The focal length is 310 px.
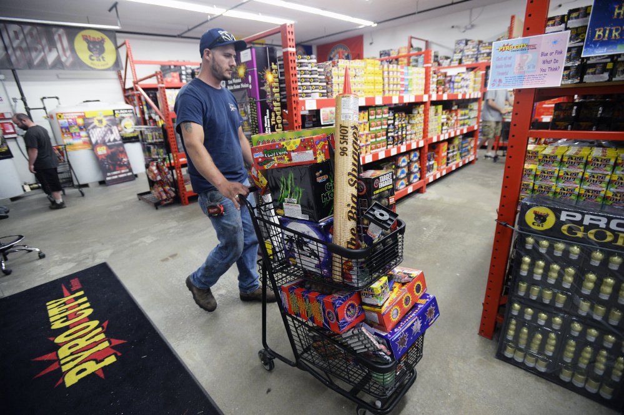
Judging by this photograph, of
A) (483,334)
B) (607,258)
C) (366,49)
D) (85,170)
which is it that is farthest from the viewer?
(366,49)

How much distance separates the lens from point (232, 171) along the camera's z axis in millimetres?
2160

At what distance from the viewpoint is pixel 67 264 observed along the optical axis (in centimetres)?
349

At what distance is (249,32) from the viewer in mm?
12016

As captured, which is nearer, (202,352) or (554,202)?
(554,202)

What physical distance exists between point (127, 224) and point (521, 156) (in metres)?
4.93

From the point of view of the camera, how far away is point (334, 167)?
121 cm

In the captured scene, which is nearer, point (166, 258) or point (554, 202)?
point (554, 202)

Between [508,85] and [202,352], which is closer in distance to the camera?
[508,85]

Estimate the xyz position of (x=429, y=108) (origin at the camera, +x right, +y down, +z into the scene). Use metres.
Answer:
(1.78, -1.50, 4.68)

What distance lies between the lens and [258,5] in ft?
28.1

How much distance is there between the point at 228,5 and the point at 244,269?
861 centimetres

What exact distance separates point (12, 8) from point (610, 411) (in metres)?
11.6

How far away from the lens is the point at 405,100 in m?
4.06

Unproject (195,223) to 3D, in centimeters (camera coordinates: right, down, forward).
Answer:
(-163, 23, 432)

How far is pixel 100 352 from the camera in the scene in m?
2.10

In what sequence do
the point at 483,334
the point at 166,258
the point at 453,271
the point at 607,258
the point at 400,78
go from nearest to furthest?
the point at 607,258 → the point at 483,334 → the point at 453,271 → the point at 166,258 → the point at 400,78

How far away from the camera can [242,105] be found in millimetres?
3268

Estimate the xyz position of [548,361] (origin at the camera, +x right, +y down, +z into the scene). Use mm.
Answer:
(1242, 812, 1619)

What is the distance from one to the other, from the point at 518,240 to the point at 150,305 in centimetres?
270

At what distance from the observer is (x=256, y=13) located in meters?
9.42

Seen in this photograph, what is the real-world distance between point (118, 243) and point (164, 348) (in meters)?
2.41

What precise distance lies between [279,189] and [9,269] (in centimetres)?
385
